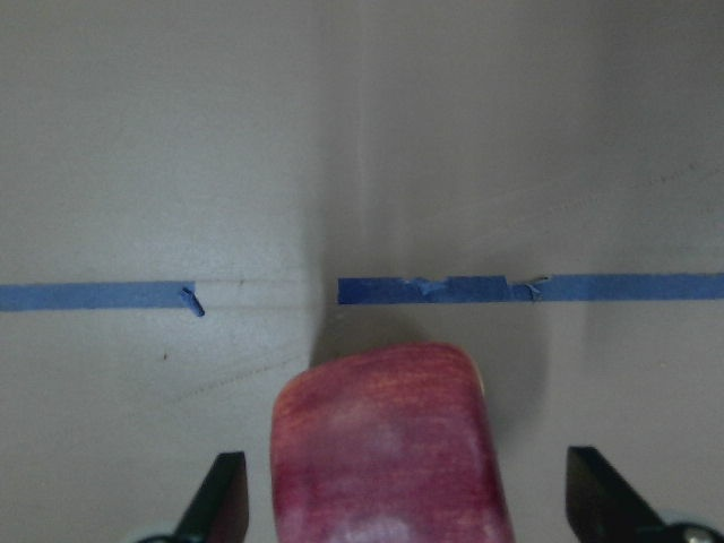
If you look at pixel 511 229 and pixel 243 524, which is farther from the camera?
pixel 511 229

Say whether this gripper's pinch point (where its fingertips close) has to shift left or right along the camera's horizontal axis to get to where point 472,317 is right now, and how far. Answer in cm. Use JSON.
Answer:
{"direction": "right", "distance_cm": 2.6}

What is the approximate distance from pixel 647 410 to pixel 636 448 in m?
0.017

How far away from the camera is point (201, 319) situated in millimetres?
188

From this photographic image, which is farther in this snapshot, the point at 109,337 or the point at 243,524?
the point at 109,337

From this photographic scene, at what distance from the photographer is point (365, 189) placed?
17.5cm

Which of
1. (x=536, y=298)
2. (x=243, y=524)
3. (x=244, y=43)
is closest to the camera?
(x=243, y=524)

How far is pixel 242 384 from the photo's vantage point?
0.196m

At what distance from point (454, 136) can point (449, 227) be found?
0.030 m

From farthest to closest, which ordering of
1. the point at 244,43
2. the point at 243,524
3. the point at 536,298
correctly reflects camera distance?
the point at 536,298 > the point at 244,43 > the point at 243,524

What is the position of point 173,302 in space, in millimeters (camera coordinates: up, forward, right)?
(-12, 187, -70)

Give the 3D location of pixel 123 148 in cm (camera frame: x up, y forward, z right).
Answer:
(3.9, 17.2, -8.1)

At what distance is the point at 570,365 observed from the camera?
7.60 inches

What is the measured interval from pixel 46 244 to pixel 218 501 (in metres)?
0.117

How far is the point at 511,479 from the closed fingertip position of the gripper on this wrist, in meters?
0.070

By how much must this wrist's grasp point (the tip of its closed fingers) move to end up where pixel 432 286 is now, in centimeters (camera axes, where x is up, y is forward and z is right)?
(5.3, 2.5, 1.2)

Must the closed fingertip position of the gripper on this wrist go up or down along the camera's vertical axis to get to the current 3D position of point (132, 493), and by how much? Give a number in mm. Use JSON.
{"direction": "down", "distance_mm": 31}

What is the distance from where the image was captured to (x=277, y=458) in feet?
0.471

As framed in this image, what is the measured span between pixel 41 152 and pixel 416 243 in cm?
12.9

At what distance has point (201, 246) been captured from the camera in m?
0.181

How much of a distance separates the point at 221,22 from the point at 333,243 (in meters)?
0.078

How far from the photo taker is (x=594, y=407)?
198 millimetres

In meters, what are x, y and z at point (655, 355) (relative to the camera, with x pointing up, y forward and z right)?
(-0.032, 0.192, 0.105)

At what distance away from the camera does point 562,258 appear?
181 millimetres

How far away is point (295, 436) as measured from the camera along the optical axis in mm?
142

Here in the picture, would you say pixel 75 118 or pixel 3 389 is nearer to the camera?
pixel 75 118
